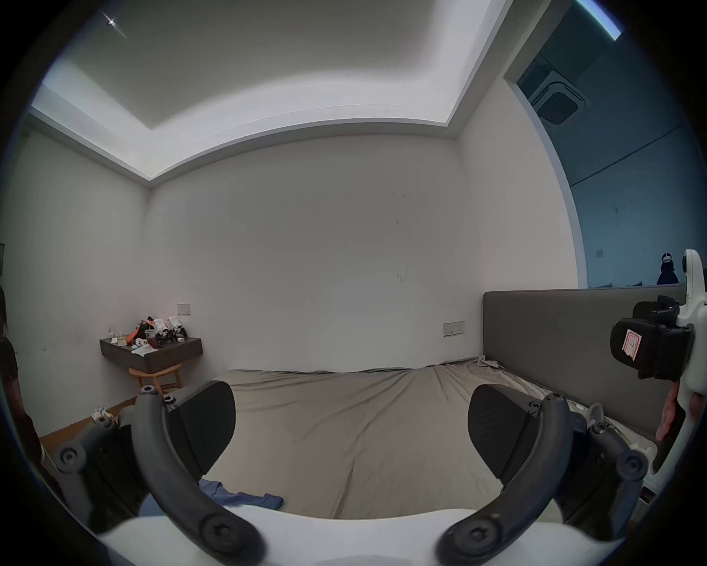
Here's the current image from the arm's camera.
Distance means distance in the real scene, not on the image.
**Question:** What distance separates point (463, 157) from point (472, 318)?
**Answer:** 1.4 m or so.

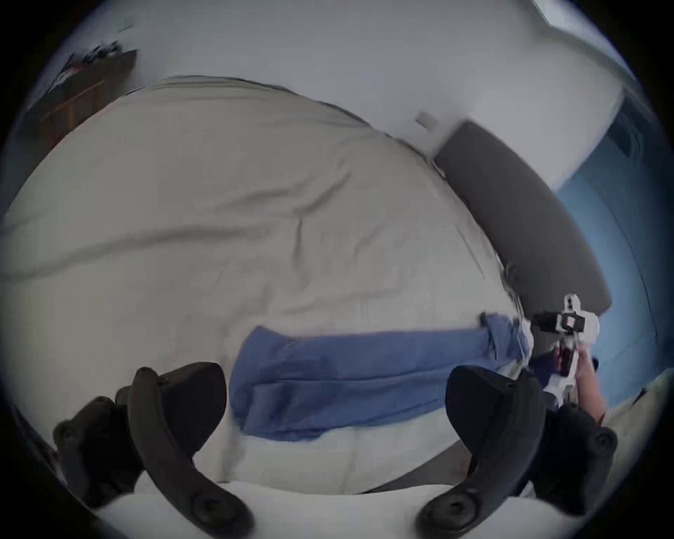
**Question:** What distance separates point (444, 344) from point (284, 393)?
**Answer:** 0.3 m or so.

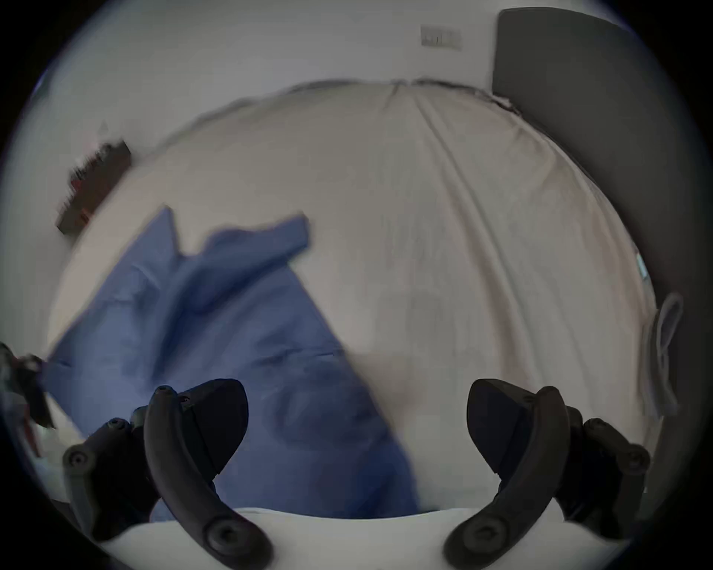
**Question:** What distance separates point (522, 159) from point (479, 216)?
**Answer:** 0.2 m or so.

